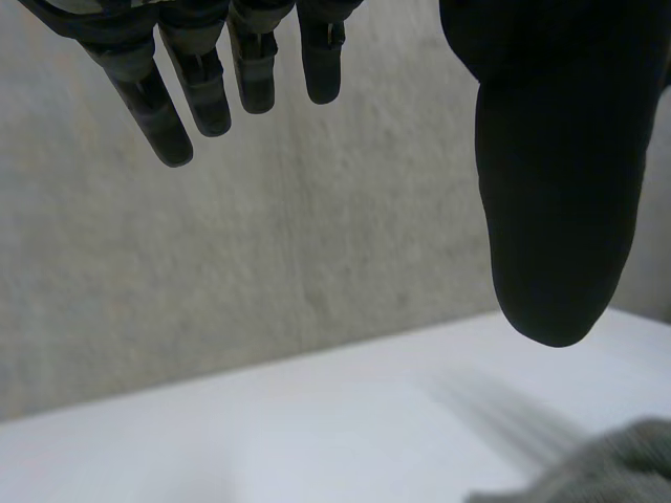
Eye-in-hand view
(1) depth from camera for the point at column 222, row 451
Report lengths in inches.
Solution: about 20.5 in
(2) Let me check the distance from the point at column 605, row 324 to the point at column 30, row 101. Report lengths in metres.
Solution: about 1.062 m
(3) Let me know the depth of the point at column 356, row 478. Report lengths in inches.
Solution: about 17.9 in
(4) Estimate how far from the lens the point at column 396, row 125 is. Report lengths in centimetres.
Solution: about 78.8 cm
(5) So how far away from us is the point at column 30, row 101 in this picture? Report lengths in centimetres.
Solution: about 60.3 cm
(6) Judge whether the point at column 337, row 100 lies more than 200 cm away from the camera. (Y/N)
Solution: N
